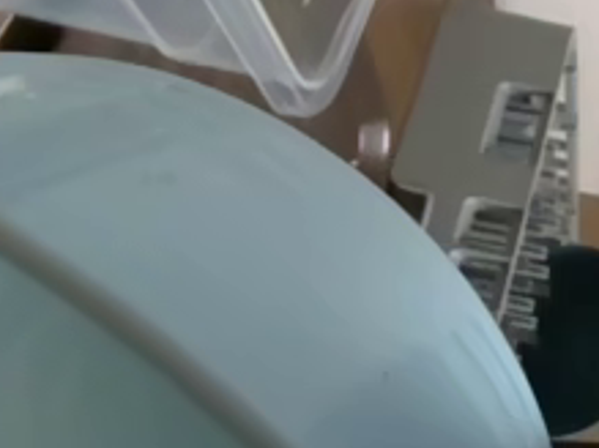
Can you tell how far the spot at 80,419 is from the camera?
12.3 centimetres
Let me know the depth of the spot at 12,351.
12.3 centimetres
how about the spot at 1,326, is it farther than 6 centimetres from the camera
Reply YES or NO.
YES
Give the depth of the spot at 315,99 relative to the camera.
21.7 centimetres
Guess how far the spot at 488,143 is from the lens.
62.1 centimetres
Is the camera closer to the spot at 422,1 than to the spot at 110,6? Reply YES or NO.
NO
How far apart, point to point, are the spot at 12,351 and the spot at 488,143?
53.0 centimetres
